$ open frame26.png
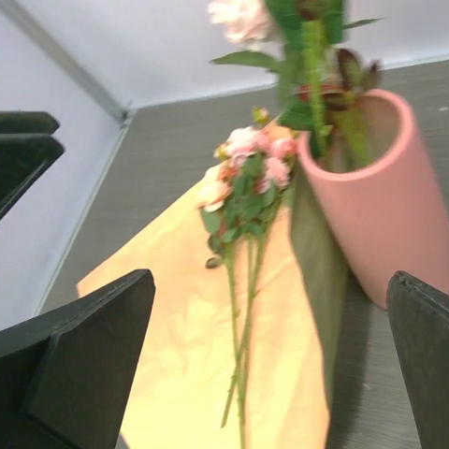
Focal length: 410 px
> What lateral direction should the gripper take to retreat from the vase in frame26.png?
left
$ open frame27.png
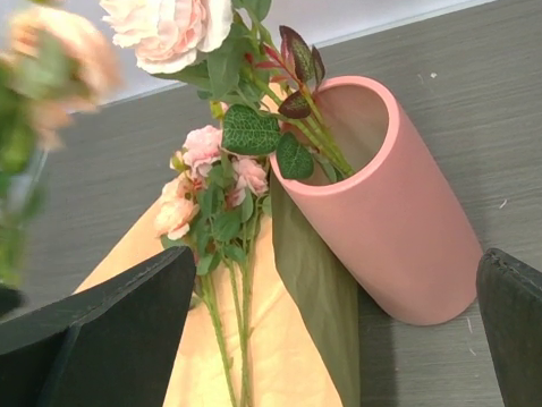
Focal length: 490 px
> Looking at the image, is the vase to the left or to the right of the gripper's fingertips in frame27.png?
right
